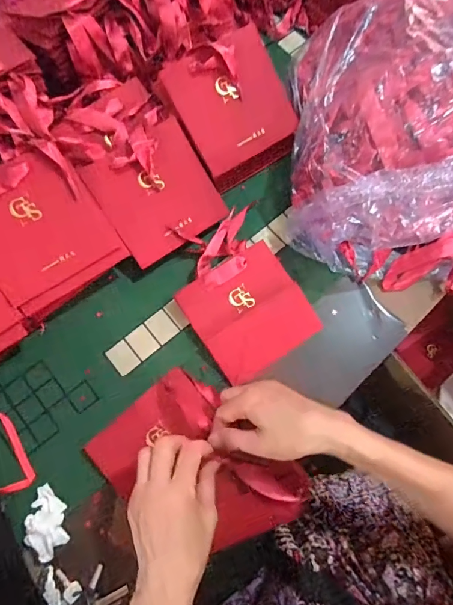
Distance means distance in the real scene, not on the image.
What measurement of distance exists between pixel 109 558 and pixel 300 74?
0.650 m

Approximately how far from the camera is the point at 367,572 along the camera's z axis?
1.274 feet

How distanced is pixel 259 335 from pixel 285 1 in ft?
1.799

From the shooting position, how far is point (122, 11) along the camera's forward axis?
499 mm

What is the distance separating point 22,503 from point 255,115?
0.542m

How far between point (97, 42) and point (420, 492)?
63.9cm

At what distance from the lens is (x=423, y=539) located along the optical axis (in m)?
0.416

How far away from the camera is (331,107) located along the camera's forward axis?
1.488 feet

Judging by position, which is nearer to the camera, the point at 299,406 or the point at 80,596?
the point at 299,406

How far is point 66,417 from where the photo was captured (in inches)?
17.69

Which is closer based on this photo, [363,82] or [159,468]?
[159,468]

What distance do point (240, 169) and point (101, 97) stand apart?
196mm

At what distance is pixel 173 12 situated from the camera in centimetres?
50.8

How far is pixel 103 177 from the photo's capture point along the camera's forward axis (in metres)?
0.459

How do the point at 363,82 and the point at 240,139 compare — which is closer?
the point at 363,82

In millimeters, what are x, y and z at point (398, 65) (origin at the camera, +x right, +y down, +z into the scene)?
(195, -269, 421)

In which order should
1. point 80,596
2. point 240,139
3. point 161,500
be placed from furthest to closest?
point 240,139, point 80,596, point 161,500

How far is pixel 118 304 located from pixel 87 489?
221mm

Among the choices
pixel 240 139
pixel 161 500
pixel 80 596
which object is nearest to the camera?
pixel 161 500

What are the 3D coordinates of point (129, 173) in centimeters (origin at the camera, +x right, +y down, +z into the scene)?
(-12.3, -16.3, 46.9)

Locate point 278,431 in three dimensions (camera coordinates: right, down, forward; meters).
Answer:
(0.046, 0.115, 0.331)

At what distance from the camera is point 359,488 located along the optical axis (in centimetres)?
48.7

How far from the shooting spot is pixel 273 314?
473 millimetres
